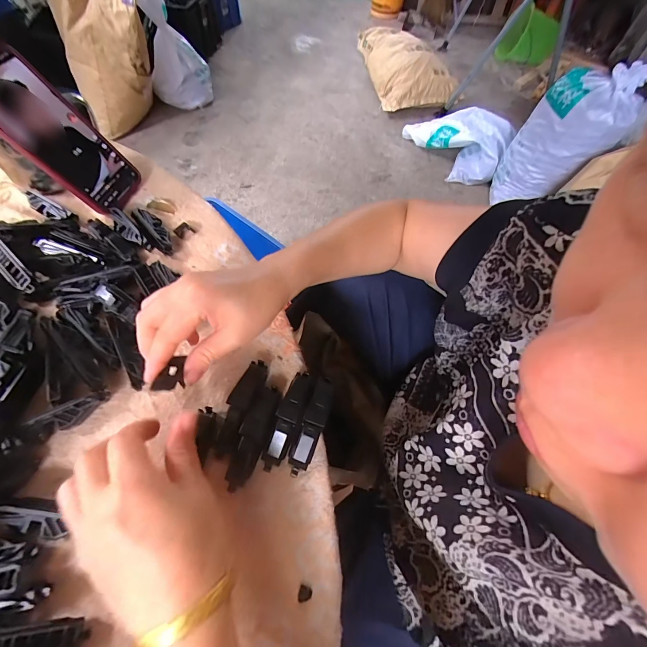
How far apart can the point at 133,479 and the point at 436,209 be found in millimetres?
362

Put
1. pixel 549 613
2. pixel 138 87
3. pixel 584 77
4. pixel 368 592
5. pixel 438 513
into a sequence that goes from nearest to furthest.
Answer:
pixel 549 613 < pixel 438 513 < pixel 368 592 < pixel 138 87 < pixel 584 77

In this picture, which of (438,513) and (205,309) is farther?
(438,513)

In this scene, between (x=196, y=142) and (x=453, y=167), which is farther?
(x=453, y=167)

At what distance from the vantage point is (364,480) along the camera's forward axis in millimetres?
445

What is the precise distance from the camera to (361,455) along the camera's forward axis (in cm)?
65.7

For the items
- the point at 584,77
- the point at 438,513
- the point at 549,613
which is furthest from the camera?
the point at 584,77

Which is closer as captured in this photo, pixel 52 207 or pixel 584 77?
pixel 52 207

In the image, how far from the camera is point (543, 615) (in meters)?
0.194

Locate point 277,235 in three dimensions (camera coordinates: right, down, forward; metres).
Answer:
(-0.199, -0.379, 1.380)

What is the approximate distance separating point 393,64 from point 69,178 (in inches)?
106.39

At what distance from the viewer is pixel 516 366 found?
26.2cm

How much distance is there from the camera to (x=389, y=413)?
1.372 feet

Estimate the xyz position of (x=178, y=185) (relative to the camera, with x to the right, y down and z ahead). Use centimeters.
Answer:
(-18.3, -17.5, 40.0)

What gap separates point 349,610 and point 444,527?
0.878ft

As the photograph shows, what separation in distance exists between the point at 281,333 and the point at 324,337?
12.14 inches

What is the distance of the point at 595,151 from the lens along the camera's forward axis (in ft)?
4.370

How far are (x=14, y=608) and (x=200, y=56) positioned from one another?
161.1cm

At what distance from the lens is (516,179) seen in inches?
60.91

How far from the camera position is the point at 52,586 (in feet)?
0.722

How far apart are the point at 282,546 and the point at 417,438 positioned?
0.160 metres

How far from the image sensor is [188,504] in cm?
19.4

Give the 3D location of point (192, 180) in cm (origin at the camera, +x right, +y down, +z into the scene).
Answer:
(-56.4, -61.4, 136.1)
